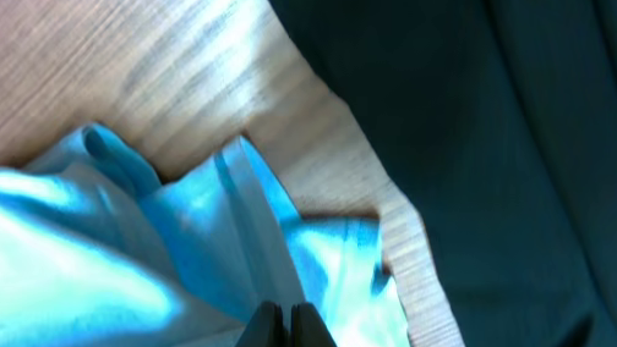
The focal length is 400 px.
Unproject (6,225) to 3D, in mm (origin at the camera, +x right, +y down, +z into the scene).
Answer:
(-135, 23, 168)

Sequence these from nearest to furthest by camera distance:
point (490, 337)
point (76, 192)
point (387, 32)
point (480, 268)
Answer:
1. point (387, 32)
2. point (76, 192)
3. point (480, 268)
4. point (490, 337)

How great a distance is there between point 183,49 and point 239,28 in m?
0.025

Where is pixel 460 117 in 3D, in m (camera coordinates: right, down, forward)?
(0.056, -0.021, 0.151)

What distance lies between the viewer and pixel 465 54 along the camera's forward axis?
0.139 meters

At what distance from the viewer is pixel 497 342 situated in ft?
0.731

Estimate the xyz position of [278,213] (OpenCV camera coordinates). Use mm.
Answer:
(-15, 19, 190)

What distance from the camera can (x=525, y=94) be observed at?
14.5 cm

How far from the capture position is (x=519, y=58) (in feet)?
0.453

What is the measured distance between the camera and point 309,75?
0.543 feet

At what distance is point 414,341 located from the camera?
0.234 m

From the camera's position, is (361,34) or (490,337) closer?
(361,34)

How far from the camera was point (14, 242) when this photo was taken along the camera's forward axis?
174mm

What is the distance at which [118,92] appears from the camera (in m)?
0.169

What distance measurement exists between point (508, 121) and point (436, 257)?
8.2 centimetres

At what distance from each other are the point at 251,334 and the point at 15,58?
0.167m

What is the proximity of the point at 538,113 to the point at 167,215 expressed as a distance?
0.526ft

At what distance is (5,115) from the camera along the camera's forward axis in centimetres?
17.5

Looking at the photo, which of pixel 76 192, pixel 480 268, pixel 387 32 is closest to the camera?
pixel 387 32

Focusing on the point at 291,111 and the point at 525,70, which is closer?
the point at 525,70

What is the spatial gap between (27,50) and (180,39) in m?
0.068

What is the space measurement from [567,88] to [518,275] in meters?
0.094

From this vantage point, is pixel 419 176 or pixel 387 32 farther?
pixel 419 176
